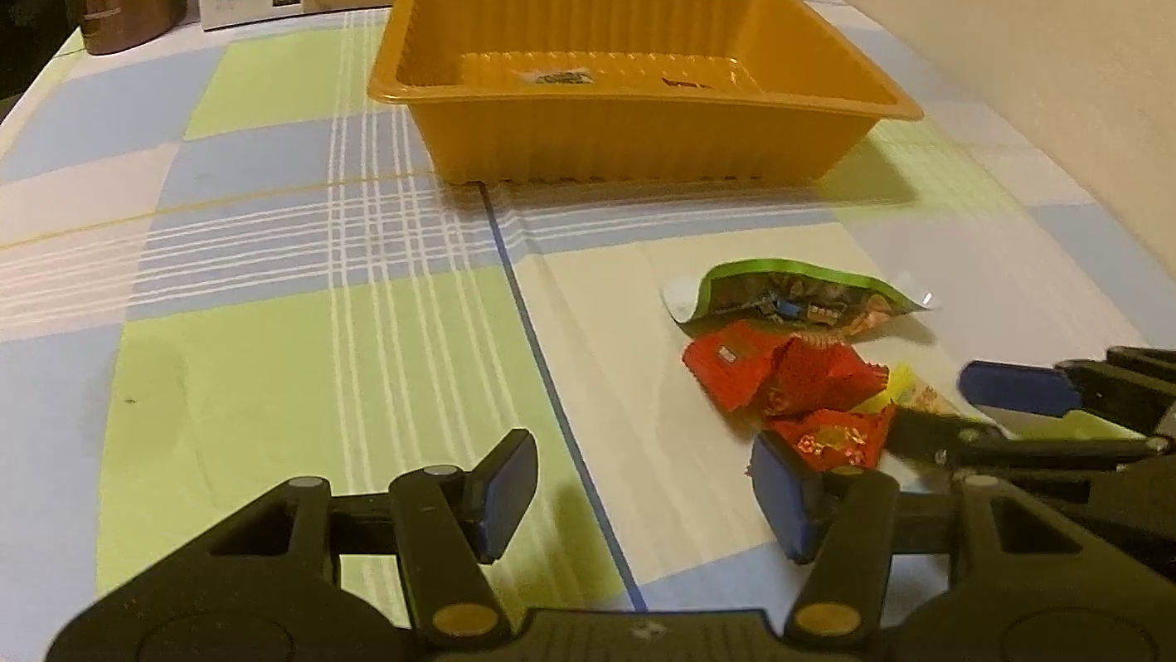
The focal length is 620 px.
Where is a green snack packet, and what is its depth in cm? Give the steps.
Position in the image: (836, 304)
Edges: (666, 285), (925, 309)
Size in the image = √((925 - 666)² + (309 - 285)²) = 260 px
True size ≈ 11.0 cm
Depth = focal length · true size / size in the image = 620 · 11.0 / 260 = 26.2 cm
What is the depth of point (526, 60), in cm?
39.6
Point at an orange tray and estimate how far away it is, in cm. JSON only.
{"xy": [546, 31], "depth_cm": 39.9}
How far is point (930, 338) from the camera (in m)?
0.27
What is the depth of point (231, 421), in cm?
17.8
